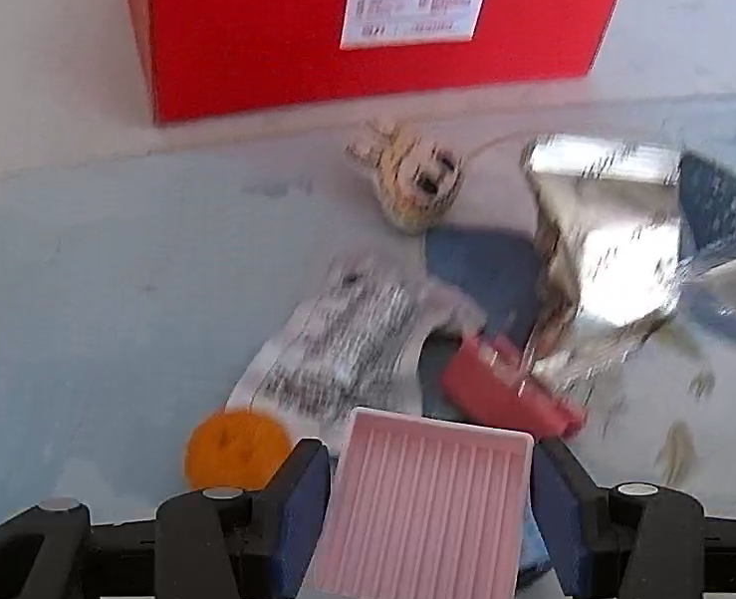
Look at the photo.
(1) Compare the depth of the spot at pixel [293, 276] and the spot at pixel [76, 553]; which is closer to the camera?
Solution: The spot at pixel [76, 553].
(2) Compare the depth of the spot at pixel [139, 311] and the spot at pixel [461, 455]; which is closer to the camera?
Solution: The spot at pixel [461, 455].
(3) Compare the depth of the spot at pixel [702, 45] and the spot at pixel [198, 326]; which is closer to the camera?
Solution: The spot at pixel [198, 326].
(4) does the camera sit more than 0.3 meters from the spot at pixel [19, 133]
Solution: Yep.
